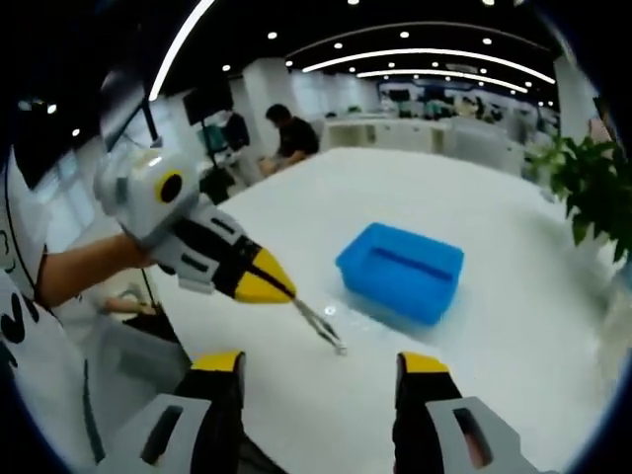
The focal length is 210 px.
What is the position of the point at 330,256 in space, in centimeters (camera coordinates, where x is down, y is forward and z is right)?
(1.0, 39.6, 2.3)

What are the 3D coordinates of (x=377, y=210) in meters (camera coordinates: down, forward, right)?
(-0.100, 0.497, 0.147)

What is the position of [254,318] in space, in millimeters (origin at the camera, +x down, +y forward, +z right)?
(107, 310, -102)

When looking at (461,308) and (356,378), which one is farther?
(461,308)

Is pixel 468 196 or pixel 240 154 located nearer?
pixel 468 196

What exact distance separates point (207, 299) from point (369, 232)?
1.075 ft

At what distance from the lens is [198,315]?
1.081ft

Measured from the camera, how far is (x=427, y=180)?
0.606 meters

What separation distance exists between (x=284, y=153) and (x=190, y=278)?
6.677 feet

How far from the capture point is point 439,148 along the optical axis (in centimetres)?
227.1

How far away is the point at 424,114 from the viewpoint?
12.472ft

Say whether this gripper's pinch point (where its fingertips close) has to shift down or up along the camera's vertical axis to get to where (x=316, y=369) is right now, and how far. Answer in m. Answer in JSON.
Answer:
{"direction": "down", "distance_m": 0.086}

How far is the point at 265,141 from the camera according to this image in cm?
366.9

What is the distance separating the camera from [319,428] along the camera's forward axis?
170mm

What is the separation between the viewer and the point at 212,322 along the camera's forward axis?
31.3 centimetres

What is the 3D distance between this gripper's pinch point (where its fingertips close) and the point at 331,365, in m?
0.134

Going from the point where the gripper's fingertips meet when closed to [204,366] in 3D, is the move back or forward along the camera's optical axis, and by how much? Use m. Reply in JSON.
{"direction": "back", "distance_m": 0.049}

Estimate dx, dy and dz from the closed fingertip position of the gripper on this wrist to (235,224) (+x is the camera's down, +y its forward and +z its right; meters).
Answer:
(-0.086, 0.058, -0.081)

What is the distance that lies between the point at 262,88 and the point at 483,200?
3.968 meters

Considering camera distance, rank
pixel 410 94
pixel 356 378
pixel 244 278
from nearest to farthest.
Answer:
pixel 244 278
pixel 356 378
pixel 410 94

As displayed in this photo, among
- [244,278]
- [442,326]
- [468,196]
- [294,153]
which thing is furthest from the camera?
[294,153]

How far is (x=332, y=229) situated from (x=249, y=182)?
2095mm

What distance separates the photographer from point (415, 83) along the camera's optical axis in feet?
11.423

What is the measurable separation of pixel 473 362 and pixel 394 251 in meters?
0.231

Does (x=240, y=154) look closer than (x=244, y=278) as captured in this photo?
No

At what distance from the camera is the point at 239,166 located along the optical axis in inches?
82.42

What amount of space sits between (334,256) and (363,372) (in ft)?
0.737
